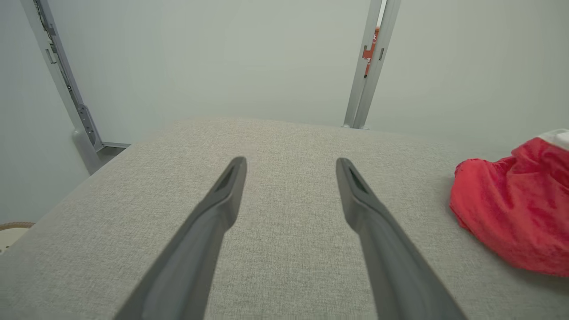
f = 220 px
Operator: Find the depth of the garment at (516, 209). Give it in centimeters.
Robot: 20 cm
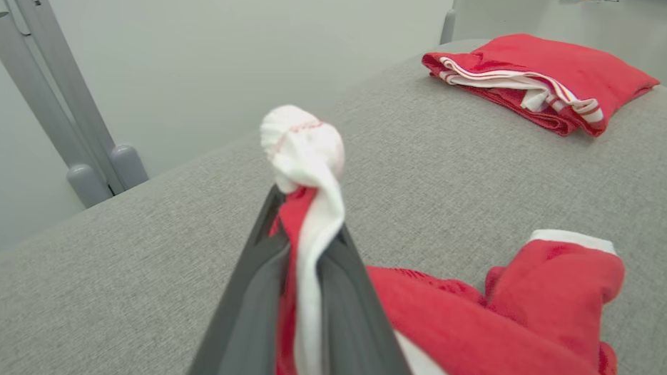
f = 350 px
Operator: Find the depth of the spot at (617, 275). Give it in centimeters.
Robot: 17 cm
